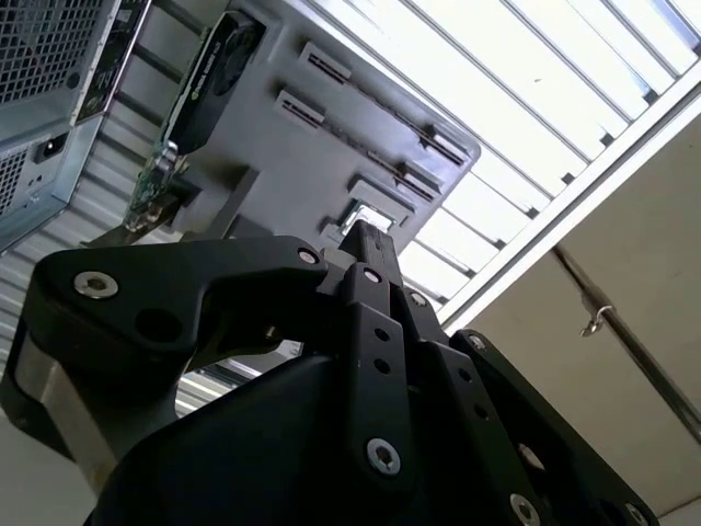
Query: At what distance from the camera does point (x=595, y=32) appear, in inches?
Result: 12.1 inches
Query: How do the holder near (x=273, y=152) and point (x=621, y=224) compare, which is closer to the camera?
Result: The holder near (x=273, y=152)
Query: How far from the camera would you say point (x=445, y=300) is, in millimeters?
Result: 434 millimeters
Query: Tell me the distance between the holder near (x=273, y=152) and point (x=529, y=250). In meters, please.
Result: 0.247 meters
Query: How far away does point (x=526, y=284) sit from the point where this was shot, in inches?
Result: 54.6 inches
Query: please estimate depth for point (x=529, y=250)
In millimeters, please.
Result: 401 millimeters
